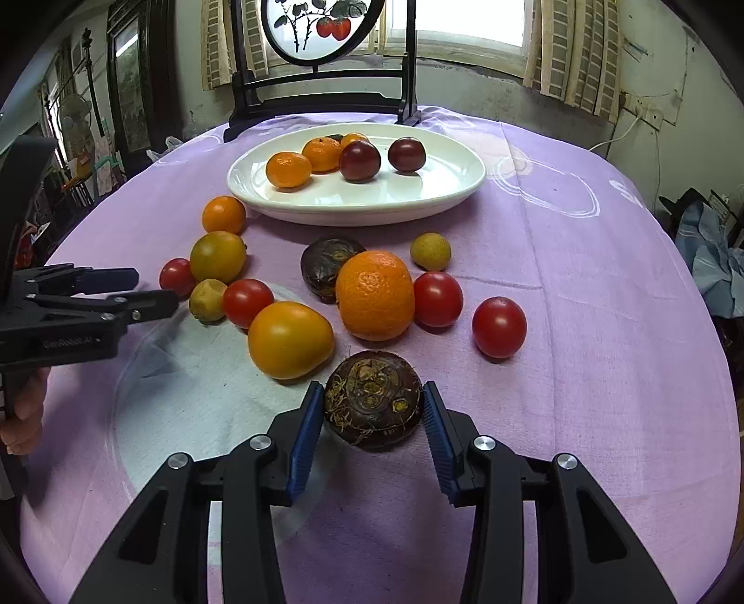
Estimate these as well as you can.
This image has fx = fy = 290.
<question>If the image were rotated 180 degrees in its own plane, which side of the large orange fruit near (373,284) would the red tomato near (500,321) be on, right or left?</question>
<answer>left</answer>
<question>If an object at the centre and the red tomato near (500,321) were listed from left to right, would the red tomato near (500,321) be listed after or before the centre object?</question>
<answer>after</answer>
